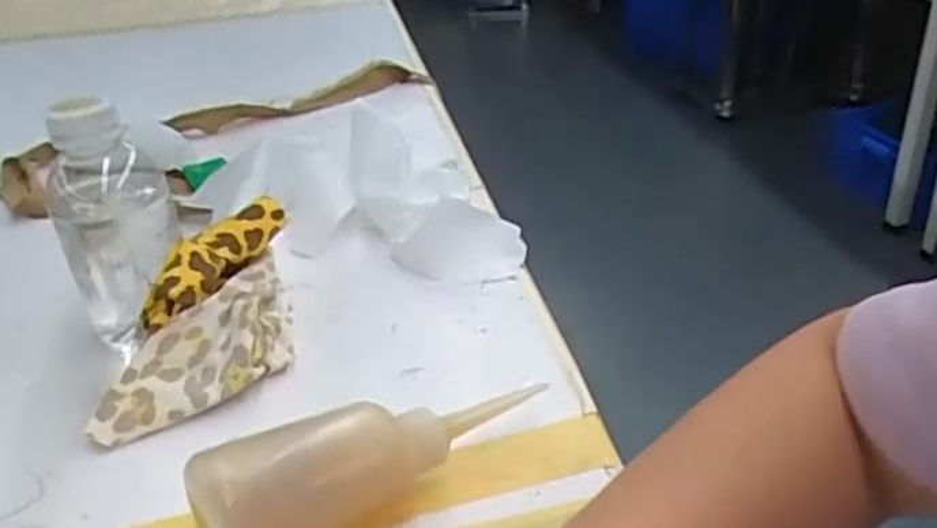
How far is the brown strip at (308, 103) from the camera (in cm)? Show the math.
Edge pixels: (169, 127), (414, 70)
Physical span: about 27.2 cm
Span in the image = sqrt((414 - 169)^2 + (127 - 70)^2) = 252 px
Focal length: about 850 px
Distance = focal length * physical span / span in the image = 850 * 27.2 / 252 = 91.7 cm
